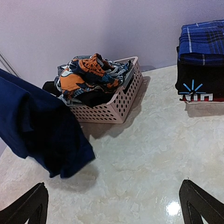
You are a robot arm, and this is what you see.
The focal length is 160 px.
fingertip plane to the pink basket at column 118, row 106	30 cm
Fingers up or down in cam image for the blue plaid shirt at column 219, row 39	Up
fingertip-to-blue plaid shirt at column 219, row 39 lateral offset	Right: 20 cm
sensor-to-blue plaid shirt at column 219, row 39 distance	23 cm
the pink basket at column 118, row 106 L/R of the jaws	Right
